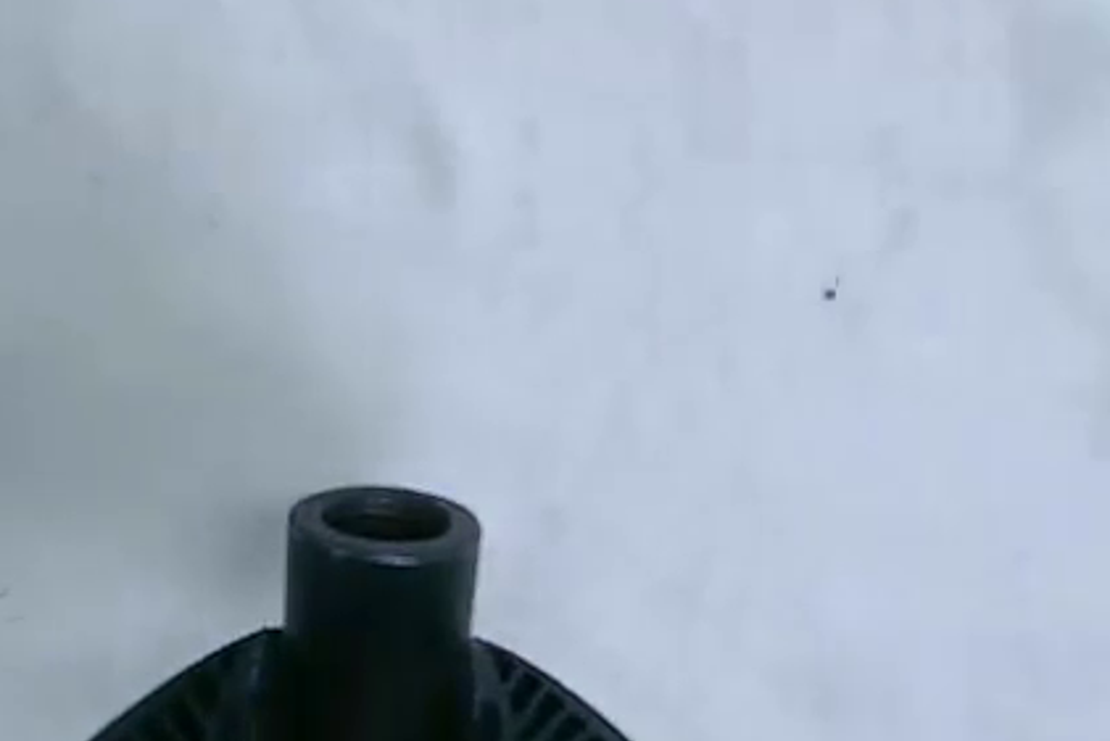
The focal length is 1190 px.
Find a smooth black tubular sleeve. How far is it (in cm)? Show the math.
Position in the image: (383, 573)
Opposite edges: (291, 678), (473, 689)
Apparent span = sqrt((473 - 291)^2 + (689 - 678)^2) = 182 px
Actual span: about 1.8 cm
Depth = focal length * actual span / apparent span = 1190 * 1.8 / 182 = 11.8 cm
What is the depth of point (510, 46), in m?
0.116
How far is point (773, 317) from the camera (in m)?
0.128
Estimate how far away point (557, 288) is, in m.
0.127
